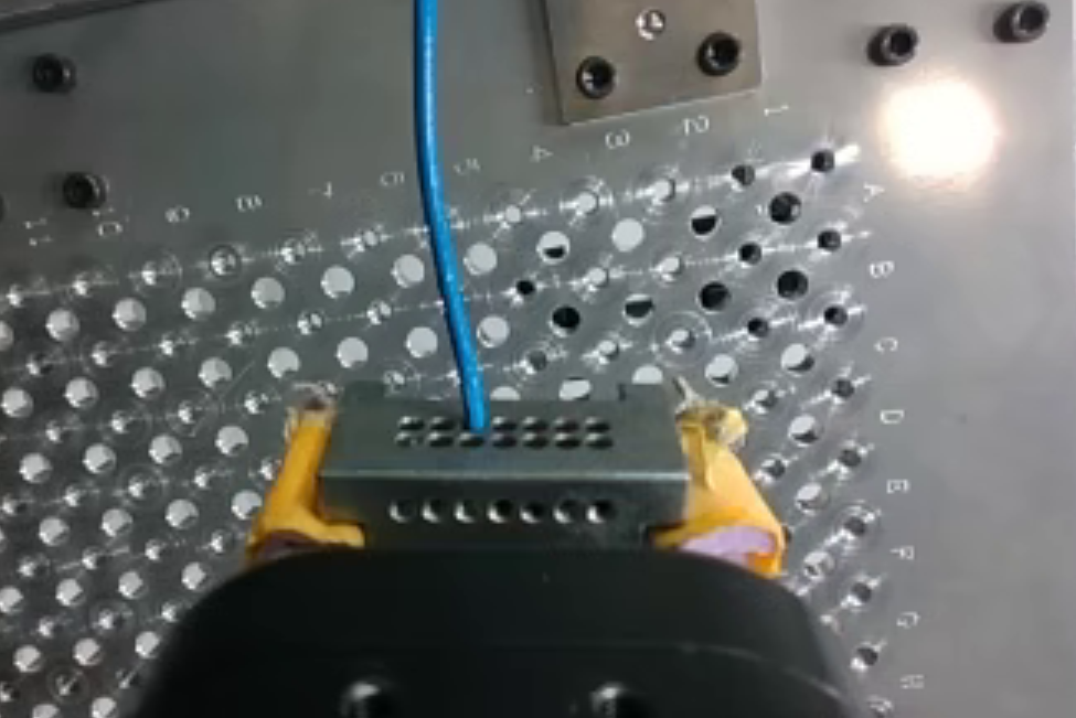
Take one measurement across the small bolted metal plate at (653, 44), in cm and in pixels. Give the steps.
Actual size ≈ 5.2 cm
Edge pixels: (550, 52), (757, 33)
Size in the image = √((757 − 550)² + (52 − 33)²) = 208 px
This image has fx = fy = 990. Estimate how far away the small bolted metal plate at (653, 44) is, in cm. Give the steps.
Distance from the camera = focal length × actual size / size in the image = 990 × 5.2 / 208 = 24.8 cm
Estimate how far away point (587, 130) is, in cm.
26.4
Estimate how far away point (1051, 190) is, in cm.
26.2
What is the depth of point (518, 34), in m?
0.263
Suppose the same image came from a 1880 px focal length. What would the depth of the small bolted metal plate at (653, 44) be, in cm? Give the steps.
Distance from the camera = focal length × actual size / size in the image = 1880 × 5.2 / 208 = 47.0 cm
